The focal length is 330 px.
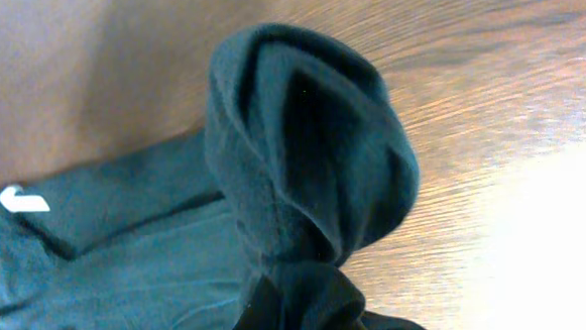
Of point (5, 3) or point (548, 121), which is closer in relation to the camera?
point (548, 121)

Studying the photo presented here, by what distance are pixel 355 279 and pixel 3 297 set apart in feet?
1.47

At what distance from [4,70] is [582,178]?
56.8 cm

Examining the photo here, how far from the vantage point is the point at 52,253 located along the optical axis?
0.37 meters

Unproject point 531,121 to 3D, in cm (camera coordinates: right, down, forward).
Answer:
(13.2, -2.4, 17.7)

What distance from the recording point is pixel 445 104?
19.5 centimetres

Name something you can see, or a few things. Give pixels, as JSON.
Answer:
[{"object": "gathered cloth", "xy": [302, 149]}]

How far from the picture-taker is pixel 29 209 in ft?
1.25

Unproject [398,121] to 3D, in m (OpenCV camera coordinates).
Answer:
(0.068, -0.028, 0.207)

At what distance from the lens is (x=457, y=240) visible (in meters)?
0.20

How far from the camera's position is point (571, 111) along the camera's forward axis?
0.17 meters

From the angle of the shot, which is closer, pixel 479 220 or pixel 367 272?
pixel 479 220

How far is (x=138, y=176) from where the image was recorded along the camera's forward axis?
31.4cm

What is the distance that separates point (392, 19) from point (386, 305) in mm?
189

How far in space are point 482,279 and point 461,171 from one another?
67 millimetres

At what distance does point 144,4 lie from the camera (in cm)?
29.0

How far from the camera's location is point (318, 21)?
223 mm

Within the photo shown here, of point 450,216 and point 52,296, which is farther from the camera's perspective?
point 52,296
